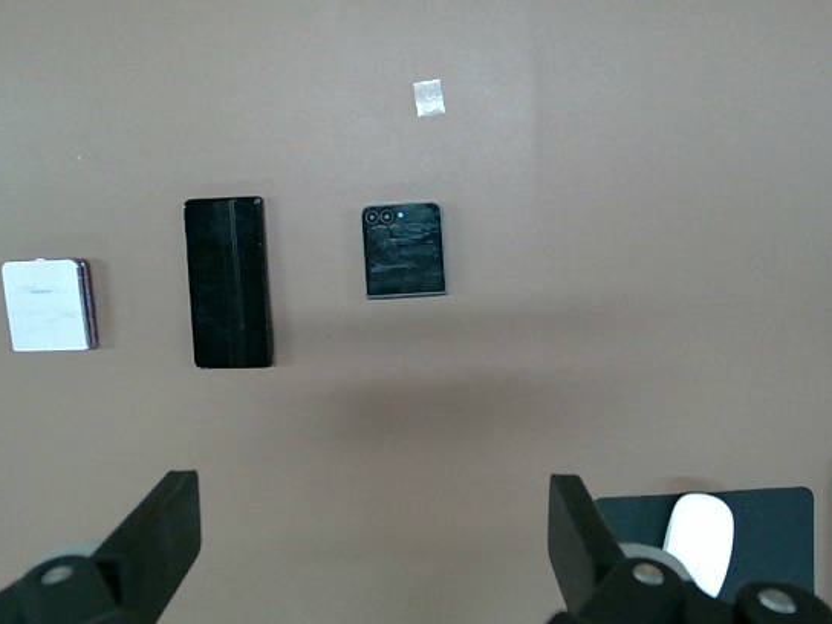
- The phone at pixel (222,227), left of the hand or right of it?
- left
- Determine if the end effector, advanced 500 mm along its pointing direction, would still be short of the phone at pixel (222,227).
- Nope.
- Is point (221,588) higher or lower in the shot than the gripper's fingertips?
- Lower.
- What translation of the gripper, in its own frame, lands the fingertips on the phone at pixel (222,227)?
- 162 mm to the left / 62 mm up / 376 mm forward.
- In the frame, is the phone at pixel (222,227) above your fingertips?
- Yep.
